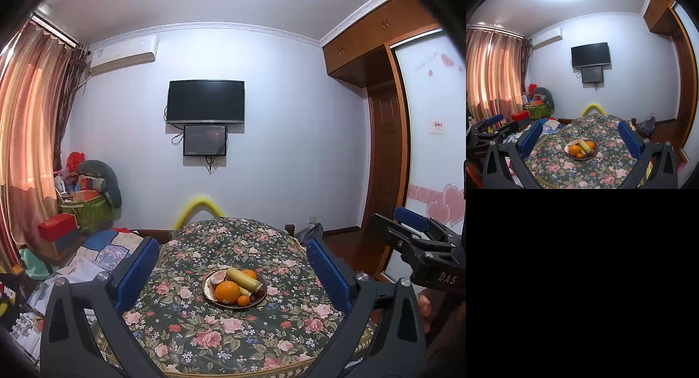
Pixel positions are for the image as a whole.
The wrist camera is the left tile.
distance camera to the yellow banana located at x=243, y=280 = 45.7 cm
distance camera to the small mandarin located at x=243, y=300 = 40.4 cm
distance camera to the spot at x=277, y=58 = 157.8 cm
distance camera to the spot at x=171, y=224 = 176.2 cm
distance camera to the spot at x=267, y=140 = 173.6 cm
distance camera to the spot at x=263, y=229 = 93.9 cm
